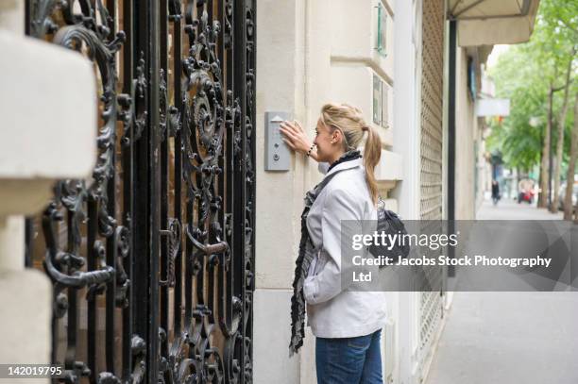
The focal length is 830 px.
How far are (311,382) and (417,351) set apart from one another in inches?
114

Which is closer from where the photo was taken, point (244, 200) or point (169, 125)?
point (169, 125)

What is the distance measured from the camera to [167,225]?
2.77 m

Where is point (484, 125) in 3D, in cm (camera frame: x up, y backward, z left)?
(366, -4538, -1064)

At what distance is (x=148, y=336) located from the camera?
254cm

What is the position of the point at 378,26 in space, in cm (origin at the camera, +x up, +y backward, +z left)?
(100, -505, -54)

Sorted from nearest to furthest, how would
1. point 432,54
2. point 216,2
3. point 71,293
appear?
point 71,293, point 216,2, point 432,54

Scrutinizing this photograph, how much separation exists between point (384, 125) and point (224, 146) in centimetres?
227

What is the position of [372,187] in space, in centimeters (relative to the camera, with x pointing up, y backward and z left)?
(2, -352, -35)

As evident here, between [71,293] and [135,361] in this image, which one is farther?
[135,361]

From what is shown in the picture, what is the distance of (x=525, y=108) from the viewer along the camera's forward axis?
45812 millimetres

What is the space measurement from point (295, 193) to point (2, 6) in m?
2.96

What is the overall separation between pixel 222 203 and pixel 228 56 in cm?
65

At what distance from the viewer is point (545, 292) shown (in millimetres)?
13398

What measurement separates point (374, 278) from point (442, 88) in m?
7.44

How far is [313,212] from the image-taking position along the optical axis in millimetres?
3465

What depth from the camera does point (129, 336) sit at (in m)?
2.44

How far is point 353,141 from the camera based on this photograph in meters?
3.55

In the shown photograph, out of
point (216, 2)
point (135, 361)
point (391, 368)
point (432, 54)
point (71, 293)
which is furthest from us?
point (432, 54)

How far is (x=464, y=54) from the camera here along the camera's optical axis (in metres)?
17.9

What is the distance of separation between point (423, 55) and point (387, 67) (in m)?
2.36

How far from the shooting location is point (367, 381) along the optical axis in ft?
12.0

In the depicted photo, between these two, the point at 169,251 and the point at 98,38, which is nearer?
the point at 98,38
